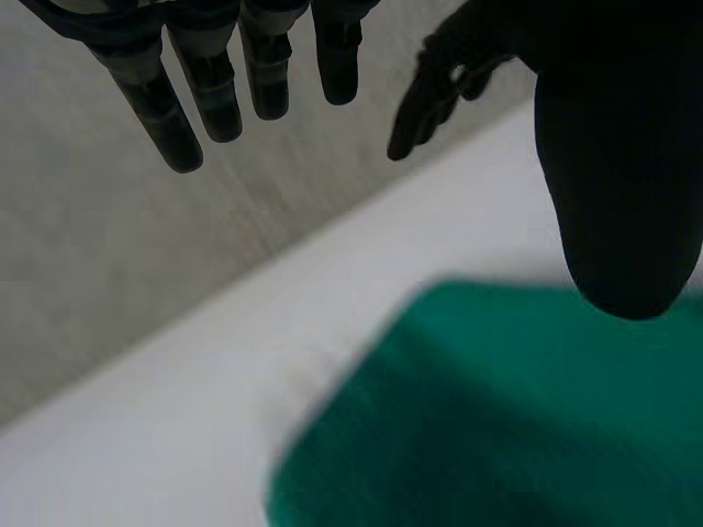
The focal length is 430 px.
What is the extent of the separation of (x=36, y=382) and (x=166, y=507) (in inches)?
16.91

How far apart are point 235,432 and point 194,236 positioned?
384 millimetres

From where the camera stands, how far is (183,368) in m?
0.465

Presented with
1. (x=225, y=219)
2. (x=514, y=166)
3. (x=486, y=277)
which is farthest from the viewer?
(x=225, y=219)

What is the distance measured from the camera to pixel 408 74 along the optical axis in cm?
72.4

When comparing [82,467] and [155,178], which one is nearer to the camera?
[82,467]

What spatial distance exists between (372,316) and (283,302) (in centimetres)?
16.2

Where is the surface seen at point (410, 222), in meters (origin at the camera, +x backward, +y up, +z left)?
(-0.538, 0.056, -0.072)

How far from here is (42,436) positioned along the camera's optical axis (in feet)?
1.592

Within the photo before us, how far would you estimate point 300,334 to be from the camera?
408mm

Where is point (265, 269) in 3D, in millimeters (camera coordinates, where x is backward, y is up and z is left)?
(-666, -4, 135)

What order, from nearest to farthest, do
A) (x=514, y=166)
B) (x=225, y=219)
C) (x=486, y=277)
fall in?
(x=486, y=277)
(x=514, y=166)
(x=225, y=219)

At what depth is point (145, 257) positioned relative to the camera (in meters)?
0.607

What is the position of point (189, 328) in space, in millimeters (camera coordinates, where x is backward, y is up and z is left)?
(-581, -83, 220)

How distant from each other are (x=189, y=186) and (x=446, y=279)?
0.421m

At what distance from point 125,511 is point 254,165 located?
1.574ft

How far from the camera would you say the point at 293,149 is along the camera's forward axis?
0.668 m

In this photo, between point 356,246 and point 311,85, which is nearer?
point 356,246

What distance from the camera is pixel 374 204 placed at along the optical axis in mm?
705

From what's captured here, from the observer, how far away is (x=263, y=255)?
67.6 cm

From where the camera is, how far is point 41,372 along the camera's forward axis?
57.6cm

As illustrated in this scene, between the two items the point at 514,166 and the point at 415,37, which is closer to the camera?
the point at 514,166

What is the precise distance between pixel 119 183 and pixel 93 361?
25.1cm
